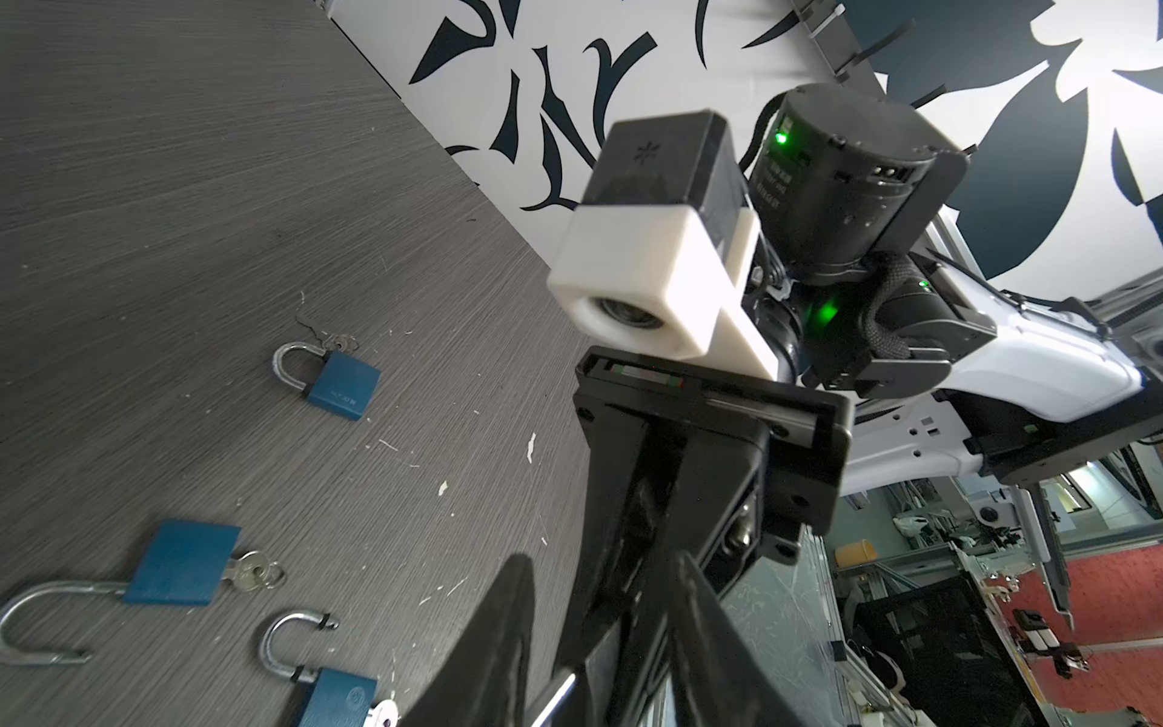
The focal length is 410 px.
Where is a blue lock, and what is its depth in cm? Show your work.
Location: (341, 392)
Edges: (311, 403), (333, 350)
Size in the image = sqrt((333 - 311)^2 + (403 - 350)^2) = 57 px
True size: about 4.2 cm
Depth = focal length * true size / size in the image = 410 * 4.2 / 57 = 30.2 cm
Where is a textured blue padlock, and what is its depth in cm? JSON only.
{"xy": [183, 564], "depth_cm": 21.6}
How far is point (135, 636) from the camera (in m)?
0.203
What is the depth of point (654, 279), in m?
0.079
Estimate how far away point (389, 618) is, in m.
0.281
